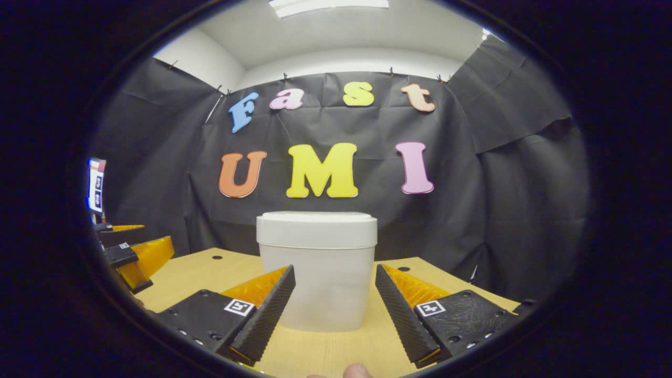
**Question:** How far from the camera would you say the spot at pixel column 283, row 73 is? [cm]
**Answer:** approximately 89.6 cm

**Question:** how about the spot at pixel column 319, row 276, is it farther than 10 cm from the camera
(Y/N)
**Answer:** Y

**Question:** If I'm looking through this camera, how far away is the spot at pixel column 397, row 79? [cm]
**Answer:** approximately 84.0 cm

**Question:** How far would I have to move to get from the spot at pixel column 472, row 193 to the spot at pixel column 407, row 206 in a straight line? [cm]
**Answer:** approximately 40.0 cm

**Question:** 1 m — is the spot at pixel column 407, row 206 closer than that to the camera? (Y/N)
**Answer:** Y

